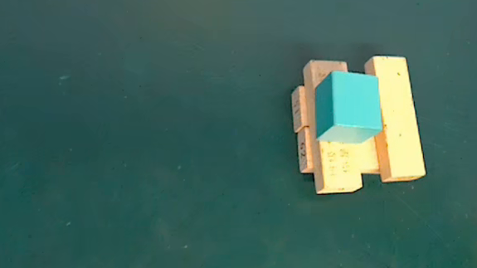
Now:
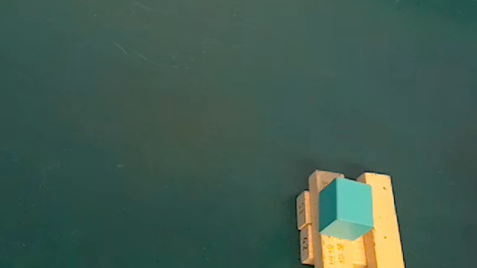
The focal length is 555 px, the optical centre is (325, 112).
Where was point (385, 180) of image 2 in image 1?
[399, 63]
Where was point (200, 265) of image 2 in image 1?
[175, 188]
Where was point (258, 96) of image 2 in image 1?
out of view
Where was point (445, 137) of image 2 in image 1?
out of view
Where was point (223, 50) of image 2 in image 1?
out of view
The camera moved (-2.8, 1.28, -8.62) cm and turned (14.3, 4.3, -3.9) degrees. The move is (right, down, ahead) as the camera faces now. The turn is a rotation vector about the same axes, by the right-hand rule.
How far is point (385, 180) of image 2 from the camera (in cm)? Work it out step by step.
Match in image 1: (399, 63)
Lens distortion: small
Corrected for the turn = (399, 63) rotated by (-14.3, -4.3, 3.9) degrees = (356, 206)
Shift in x = 356 - 385 = -29 px
Pixels from centre = 356 - 325 = 31 px
Depth = (focal length * move right - pixels from centre * move ahead) / shift = (555 * (-2.8) - 31 * (-8.62)) / (-29) = (-1554 - (-267.22)) / (-29) = -1286.78 / (-29) = 44.4 cm
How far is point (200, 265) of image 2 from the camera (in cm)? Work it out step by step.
Match in image 1: (175, 188)
Lens distortion: small, but non-square pixels can throw off triangulation
Estimated depth ~ 37.4 cm
